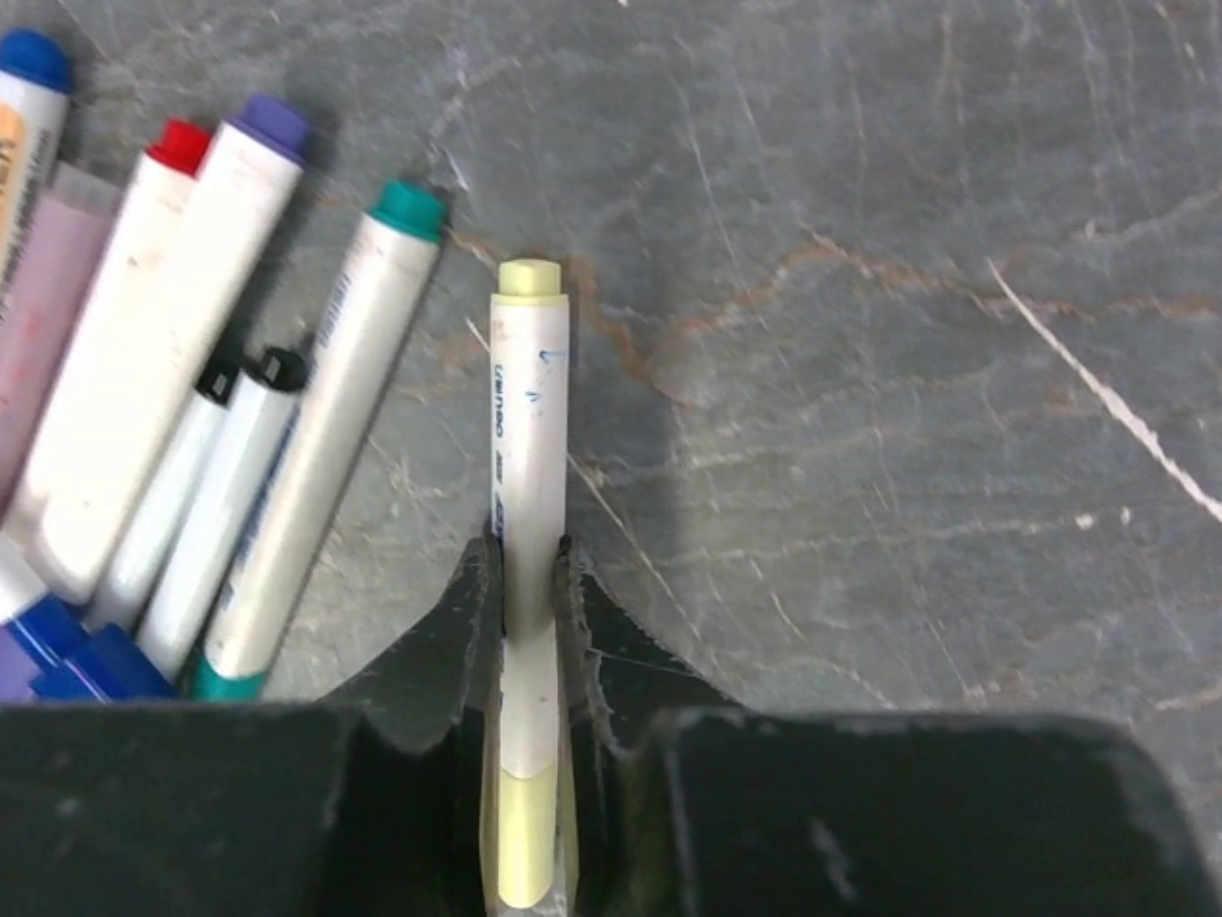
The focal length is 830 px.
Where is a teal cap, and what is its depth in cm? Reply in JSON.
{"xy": [407, 211], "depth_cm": 13.3}
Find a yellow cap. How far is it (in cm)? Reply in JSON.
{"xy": [526, 277], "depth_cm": 13.1}
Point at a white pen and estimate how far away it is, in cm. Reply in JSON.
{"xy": [239, 469], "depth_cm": 14.0}
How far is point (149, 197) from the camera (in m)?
0.130
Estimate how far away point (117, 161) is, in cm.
13.9
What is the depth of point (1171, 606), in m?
0.151
